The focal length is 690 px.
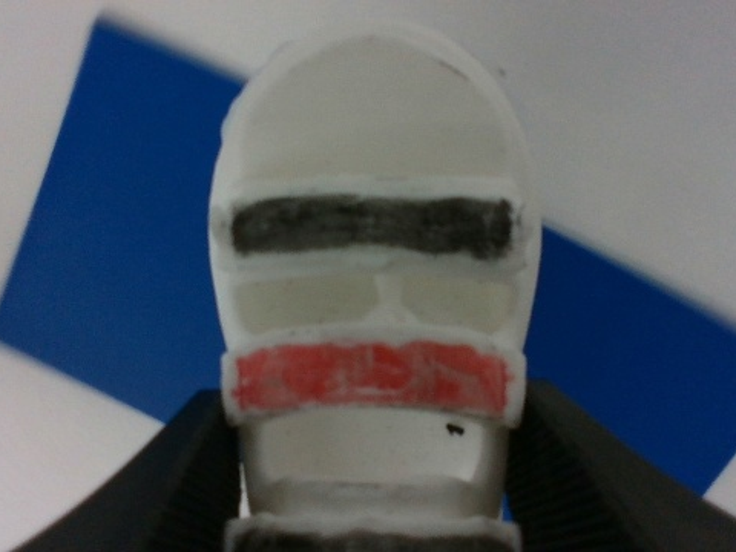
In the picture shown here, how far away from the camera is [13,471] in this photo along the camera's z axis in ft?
0.607

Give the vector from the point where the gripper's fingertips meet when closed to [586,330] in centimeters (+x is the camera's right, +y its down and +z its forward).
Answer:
(5.1, -1.9, 5.4)

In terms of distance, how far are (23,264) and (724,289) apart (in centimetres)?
17.4

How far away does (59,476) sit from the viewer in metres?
0.186

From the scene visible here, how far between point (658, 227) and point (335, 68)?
10.1 centimetres

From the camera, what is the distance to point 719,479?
7.26 inches

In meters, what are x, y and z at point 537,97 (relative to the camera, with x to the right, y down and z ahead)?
(0.039, -0.041, 0.161)

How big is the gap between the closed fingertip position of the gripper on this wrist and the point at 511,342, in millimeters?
31

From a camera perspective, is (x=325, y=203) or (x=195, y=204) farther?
(x=195, y=204)

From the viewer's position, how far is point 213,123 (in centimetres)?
16.8

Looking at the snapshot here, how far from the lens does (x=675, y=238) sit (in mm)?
166

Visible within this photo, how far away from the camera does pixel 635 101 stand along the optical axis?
0.525ft

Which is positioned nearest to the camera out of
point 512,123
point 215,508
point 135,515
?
point 135,515

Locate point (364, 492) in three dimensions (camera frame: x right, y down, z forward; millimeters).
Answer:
(-1, 29, 92)

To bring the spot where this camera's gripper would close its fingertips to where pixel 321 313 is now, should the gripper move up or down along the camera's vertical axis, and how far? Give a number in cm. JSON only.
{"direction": "up", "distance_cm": 2.7}

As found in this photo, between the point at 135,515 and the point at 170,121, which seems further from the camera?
the point at 170,121

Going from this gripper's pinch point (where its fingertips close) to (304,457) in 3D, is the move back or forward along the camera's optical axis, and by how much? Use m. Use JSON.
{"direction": "back", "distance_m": 0.026}

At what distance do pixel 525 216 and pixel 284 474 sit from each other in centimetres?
9.0

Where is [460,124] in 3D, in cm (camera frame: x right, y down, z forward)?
(1.3, -2.1, 9.7)

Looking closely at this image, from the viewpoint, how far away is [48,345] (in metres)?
0.183

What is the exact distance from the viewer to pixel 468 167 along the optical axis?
0.315ft

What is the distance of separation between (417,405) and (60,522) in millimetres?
45

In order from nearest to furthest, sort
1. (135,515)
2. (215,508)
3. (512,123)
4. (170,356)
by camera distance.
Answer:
(135,515) < (215,508) < (512,123) < (170,356)

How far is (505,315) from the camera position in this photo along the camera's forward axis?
107 mm

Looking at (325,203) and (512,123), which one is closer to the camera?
(325,203)

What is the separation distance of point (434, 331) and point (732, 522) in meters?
0.040

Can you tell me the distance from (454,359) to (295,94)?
4.3 centimetres
